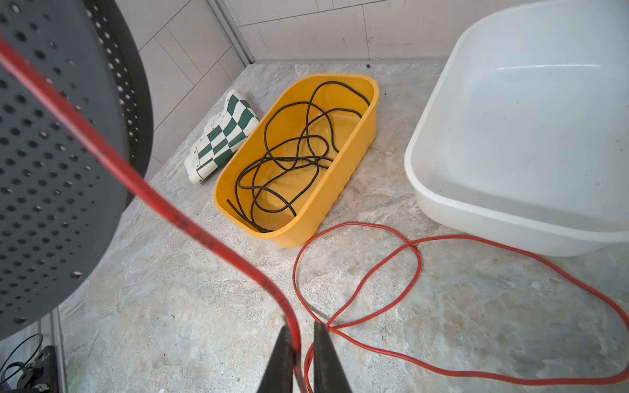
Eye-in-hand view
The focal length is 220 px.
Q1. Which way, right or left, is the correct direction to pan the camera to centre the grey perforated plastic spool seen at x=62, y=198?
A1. left

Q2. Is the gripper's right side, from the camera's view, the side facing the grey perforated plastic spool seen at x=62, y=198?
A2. no

